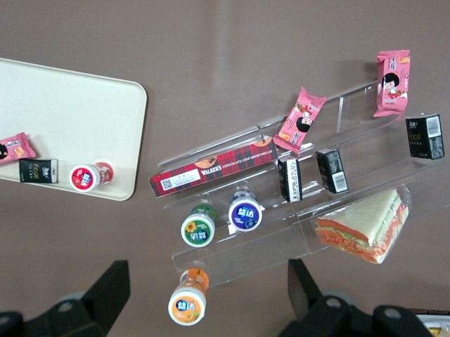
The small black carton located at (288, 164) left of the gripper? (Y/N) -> N
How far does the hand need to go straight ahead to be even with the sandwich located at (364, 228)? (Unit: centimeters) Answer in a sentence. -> The along-axis distance from the fingertips to the sandwich located at (364, 228) works out to 20.9 centimeters.
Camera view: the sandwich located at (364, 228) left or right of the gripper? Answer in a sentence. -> To bring the tool in line with the sandwich located at (364, 228), nudge it right.
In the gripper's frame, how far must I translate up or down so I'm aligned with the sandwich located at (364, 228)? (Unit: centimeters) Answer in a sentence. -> The TCP, moving up or down in the gripper's own frame to center on the sandwich located at (364, 228), needs to go 5.6 centimeters down.
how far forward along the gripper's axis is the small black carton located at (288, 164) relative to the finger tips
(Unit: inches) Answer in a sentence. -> For the fingertips to be even with the small black carton located at (288, 164), the arm must advance 12.1 inches.
